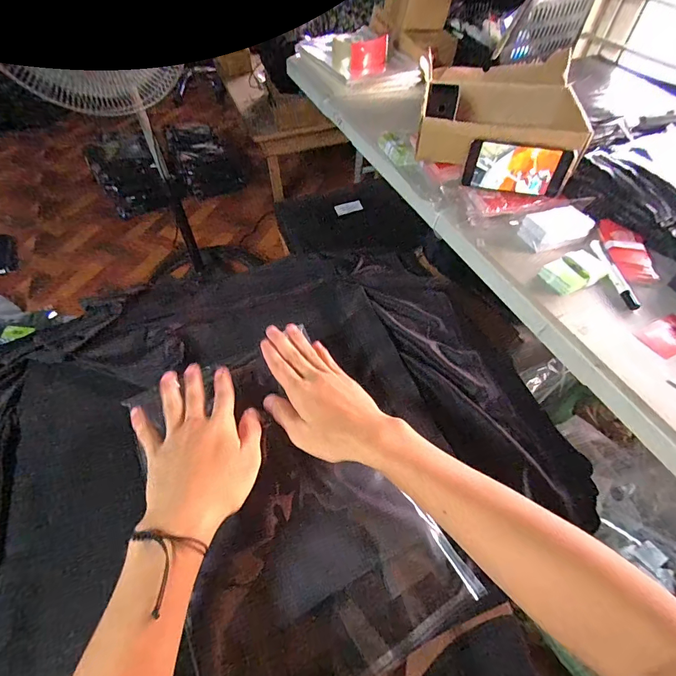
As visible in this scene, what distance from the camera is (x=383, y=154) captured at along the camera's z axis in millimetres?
784

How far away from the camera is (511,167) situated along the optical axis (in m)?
0.623

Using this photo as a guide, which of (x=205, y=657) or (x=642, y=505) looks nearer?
(x=205, y=657)

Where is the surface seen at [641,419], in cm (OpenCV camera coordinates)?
(34.6, 9.3, 42.4)

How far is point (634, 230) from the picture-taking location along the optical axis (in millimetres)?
601

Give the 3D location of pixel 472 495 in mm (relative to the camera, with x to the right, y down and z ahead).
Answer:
(114, 133, 315)

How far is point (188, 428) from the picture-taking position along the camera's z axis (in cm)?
34.7

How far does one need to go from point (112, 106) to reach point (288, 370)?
991mm

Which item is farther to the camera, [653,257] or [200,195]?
[200,195]

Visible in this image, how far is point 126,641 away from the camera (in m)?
0.234

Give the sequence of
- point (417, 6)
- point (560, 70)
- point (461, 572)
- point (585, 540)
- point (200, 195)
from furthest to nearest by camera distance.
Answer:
1. point (200, 195)
2. point (417, 6)
3. point (560, 70)
4. point (461, 572)
5. point (585, 540)

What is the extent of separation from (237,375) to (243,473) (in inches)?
6.18

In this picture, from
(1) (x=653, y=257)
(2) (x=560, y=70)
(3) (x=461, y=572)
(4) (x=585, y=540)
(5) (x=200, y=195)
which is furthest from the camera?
(5) (x=200, y=195)

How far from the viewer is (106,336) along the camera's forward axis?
1.640 ft

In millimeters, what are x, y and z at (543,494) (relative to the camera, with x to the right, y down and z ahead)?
(221, 168, 400)

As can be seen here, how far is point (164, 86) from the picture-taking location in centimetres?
100.9

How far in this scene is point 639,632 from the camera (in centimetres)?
24.1

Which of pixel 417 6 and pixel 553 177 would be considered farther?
pixel 417 6

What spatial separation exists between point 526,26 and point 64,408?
1271mm

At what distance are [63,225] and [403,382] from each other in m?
2.371

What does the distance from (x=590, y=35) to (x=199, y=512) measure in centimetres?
145.7

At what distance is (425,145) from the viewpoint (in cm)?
65.2

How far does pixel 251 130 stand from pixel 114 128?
974 millimetres
